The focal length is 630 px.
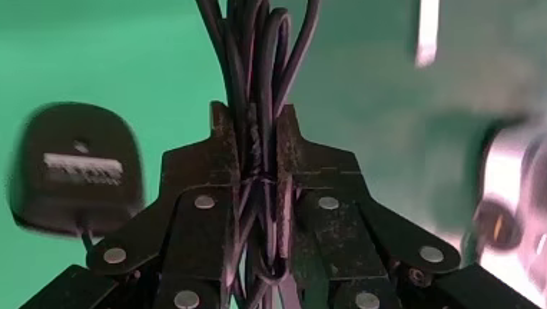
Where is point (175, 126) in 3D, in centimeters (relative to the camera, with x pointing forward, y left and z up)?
(44.6, 7.1, 2.0)

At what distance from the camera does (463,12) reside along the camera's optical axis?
68.2 cm

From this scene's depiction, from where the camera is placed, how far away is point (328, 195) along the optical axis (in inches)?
4.69

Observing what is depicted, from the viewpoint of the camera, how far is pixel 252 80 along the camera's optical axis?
147 mm

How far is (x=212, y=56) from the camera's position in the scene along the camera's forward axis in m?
0.454

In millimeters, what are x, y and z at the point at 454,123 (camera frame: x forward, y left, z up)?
(719, -200, 35)

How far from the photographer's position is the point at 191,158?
131 millimetres

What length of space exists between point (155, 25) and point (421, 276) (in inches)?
13.82

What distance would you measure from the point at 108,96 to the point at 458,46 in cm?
42.7

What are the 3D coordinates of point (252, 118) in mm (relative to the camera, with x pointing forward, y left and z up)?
(147, 5, 9)

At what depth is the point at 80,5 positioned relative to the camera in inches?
15.03

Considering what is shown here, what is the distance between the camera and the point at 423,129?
0.686 meters

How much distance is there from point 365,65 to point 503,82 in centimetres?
24.4

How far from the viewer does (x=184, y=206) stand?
113mm

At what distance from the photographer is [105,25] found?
0.395 meters
